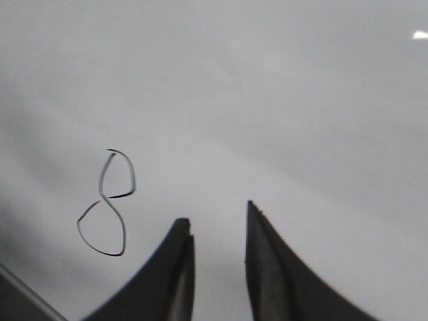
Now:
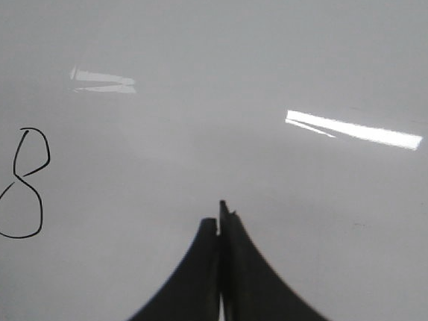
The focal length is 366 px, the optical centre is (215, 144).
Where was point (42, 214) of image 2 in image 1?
[124, 239]
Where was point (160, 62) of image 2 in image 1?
[267, 113]
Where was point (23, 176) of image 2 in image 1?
[109, 198]
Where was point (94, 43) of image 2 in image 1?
[188, 71]
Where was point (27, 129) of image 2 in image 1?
[113, 151]
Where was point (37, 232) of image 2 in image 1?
[120, 254]
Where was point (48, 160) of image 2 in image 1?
[133, 188]
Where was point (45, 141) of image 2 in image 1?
[131, 168]
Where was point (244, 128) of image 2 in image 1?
[370, 227]
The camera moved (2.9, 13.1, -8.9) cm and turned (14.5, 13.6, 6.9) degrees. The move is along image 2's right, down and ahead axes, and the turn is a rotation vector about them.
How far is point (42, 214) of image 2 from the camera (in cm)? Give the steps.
Same point in image 1: (124, 239)
Lens distortion: small
Corrected for the turn = (124, 239) rotated by (-14.5, -13.6, -6.9) degrees = (28, 382)
Shift in y = 382 - 214 = 168 px
Pixels from centre = 382 - 144 = 238 px
Depth = (focal length * move down - pixels from centre * move ahead) / shift = (366 * 13.1 - 238 * (-8.9)) / 168 = (4794.6 - (-2118.2)) / 168 = 6912.8 / 168 = 41.1 cm
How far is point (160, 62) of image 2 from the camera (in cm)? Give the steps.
Same point in image 1: (267, 113)
Lens distortion: small
Corrected for the turn = (267, 113) rotated by (-14.5, -13.6, -6.9) degrees = (181, 206)
Shift in y = 206 - 62 = 144 px
Pixels from centre = 206 - 144 = 62 px
Depth = (focal length * move down - pixels from centre * move ahead) / shift = (366 * 13.1 - 62 * (-8.9)) / 144 = (4794.6 - (-551.8)) / 144 = 5346.4 / 144 = 37.1 cm
